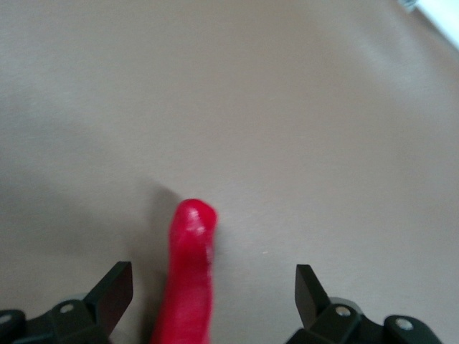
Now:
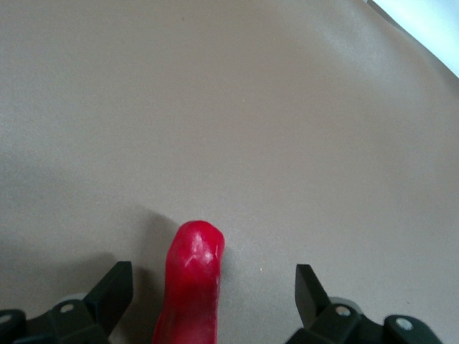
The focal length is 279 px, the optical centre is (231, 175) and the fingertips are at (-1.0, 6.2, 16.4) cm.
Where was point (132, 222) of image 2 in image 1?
[144, 194]
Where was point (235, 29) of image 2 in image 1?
[269, 29]
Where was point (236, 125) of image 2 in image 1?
[256, 120]
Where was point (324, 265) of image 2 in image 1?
[326, 259]
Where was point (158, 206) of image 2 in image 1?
[168, 182]
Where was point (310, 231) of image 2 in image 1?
[316, 227]
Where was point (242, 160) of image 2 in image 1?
[258, 153]
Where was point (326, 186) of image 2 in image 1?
[339, 187]
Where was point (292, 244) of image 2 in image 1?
[297, 235]
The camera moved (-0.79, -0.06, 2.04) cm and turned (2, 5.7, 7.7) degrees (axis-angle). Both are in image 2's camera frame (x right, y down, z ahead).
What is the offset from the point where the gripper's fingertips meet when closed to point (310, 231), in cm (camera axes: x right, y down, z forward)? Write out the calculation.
In image 1: (316, 227)
Lens distortion: small
With the camera's turn undone = (316, 227) rotated by (-2, -5.7, -7.7) degrees = (294, 226)
Shift in x = 294 − 310 = -16 px
Pixels from centre = 294 − 231 = 63 px
Depth = (focal length × move right − pixels from centre × move ahead) / shift = (279 × (-0.79) − 63 × 2.04) / (-16) = (-220.41 − 128.52) / (-16) = -348.93 / (-16) = 21.8 cm
Right of the camera = (x − centre x) × depth / focal length = (310 − 231) × 21.8 / 279 = 6.2 cm
Down from the camera = (y − centre y) × depth / focal length = (231 − 175) × 21.8 / 279 = 4.4 cm
Offset = (right, down, depth) − fingertips = (6.2, 4.4, 21.8) − (-1.0, 6.2, 16.4) = (7.2, -1.8, 5.4) cm
Between the fingers? no
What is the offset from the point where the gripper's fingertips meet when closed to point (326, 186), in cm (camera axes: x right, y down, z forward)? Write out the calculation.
In image 1: (339, 187)
Lens distortion: small
With the camera's turn undone = (339, 187) rotated by (-2, -5.7, -7.7) degrees = (310, 184)
Shift in x = 310 − 326 = -16 px
Pixels from centre = 310 − 231 = 79 px
Depth = (focal length × move right − pixels from centre × move ahead) / shift = (279 × (-0.79) − 79 × 2.04) / (-16) = (-220.41 − 161.16) / (-16) = -381.57 / (-16) = 23.8 cm
Right of the camera = (x − centre x) × depth / focal length = (326 − 231) × 23.8 / 279 = 8.1 cm
Down from the camera = (y − centre y) × depth / focal length = (186 − 175) × 23.8 / 279 = 0.9 cm
Offset = (right, down, depth) − fingertips = (8.1, 0.9, 23.8) − (-1.0, 6.2, 16.4) = (9.1, -5.3, 7.4) cm
Between the fingers? no
